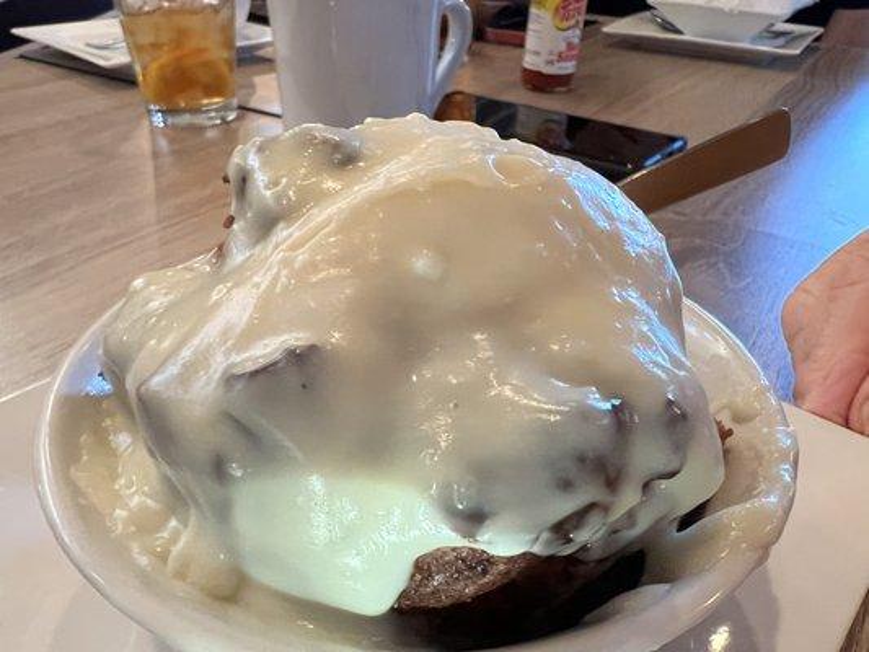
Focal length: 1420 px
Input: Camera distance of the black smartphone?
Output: About 84.3 centimetres.
